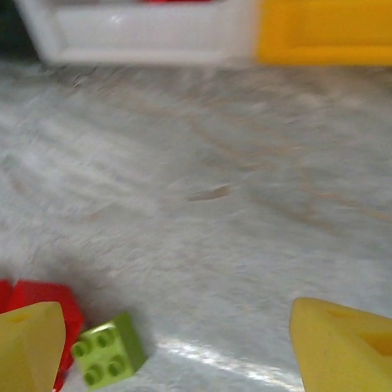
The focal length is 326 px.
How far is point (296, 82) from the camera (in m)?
0.176
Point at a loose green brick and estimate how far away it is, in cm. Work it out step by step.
Position in the image: (107, 349)
Edges: (79, 365), (139, 338)
Apparent span = sqrt((139 - 79)^2 + (365 - 338)^2) = 66 px
Actual span: about 3.6 cm
Distance from the camera = focal length * actual span / apparent span = 326 * 3.6 / 66 = 17.8 cm
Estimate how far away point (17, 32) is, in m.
0.183
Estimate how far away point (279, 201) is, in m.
0.175
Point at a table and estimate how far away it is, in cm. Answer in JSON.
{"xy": [197, 218], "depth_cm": 18.8}
